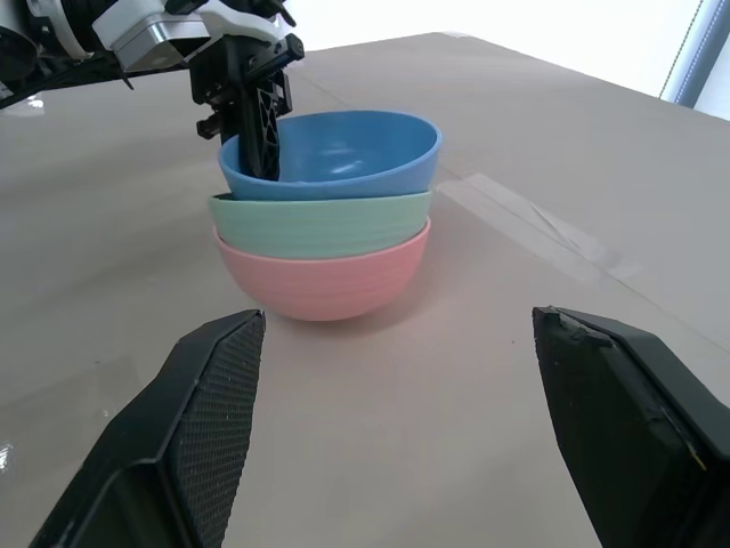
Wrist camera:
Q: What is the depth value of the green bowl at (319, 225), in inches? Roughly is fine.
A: 9 inches.
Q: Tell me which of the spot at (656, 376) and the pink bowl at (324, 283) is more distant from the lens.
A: My answer is the pink bowl at (324, 283).
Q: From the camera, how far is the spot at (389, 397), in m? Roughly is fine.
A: The depth is 0.25 metres.
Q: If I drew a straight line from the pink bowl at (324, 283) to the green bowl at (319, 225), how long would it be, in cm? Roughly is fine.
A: roughly 3 centimetres
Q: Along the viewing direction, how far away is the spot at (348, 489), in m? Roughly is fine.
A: Roughly 0.21 metres from the viewpoint.
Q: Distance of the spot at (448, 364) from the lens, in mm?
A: Somewhere near 270 millimetres.
